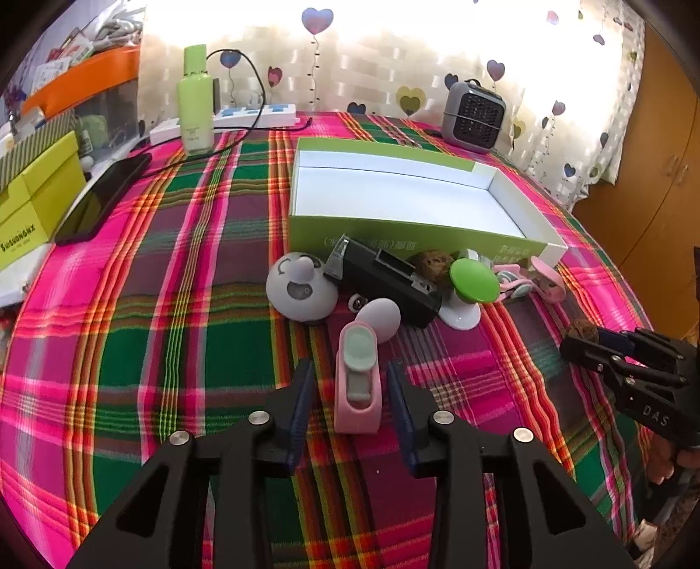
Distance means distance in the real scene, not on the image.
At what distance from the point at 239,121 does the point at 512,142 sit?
0.651 metres

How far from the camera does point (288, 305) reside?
0.431 feet

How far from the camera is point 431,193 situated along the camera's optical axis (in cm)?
26.0

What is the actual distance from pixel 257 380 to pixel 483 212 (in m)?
0.266

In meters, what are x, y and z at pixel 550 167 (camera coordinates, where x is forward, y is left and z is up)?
(0.675, -0.712, 0.461)

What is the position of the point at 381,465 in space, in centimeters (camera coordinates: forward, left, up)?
(10.3, -1.4, -7.5)

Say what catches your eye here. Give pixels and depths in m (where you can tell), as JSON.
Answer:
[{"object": "green bottle", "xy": [195, 101], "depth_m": 0.219}, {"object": "empty green-and-white box", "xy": [416, 239], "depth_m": 0.172}, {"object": "phone", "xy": [105, 197]}]

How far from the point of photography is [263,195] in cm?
21.8

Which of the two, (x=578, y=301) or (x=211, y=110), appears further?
(x=211, y=110)

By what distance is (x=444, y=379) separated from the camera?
13.4 centimetres

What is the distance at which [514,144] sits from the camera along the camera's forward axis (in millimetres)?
578

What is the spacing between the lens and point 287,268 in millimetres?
138

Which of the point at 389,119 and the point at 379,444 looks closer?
the point at 379,444

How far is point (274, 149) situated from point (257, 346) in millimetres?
265

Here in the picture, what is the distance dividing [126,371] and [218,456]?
0.098 meters

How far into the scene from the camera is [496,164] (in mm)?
407

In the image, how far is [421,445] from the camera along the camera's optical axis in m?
0.069

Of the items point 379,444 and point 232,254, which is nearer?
point 379,444
